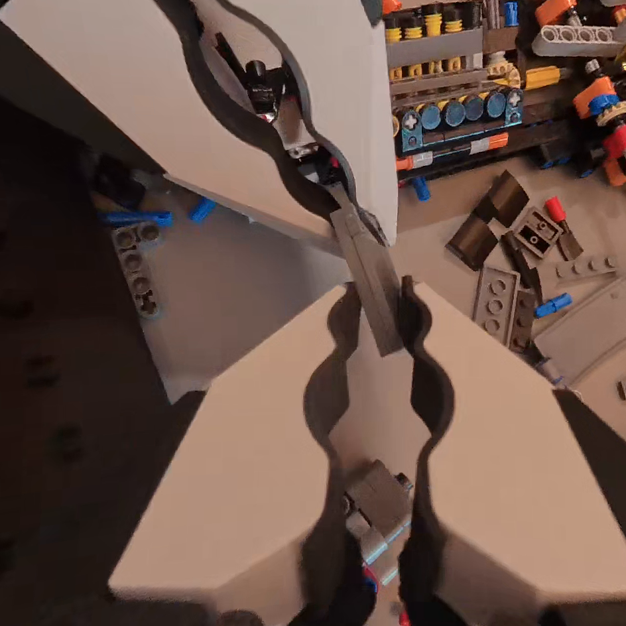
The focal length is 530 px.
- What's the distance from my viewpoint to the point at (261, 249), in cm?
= 19.7
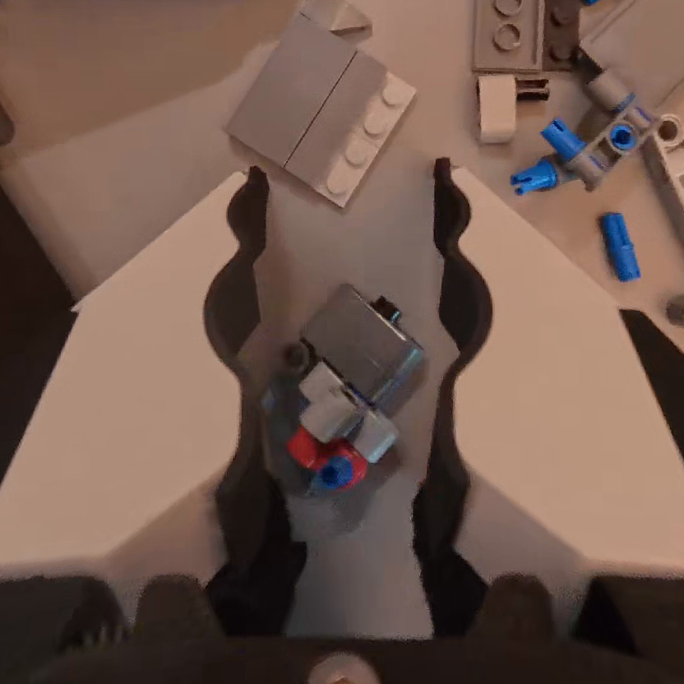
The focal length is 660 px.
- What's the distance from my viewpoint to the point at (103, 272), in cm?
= 15.8
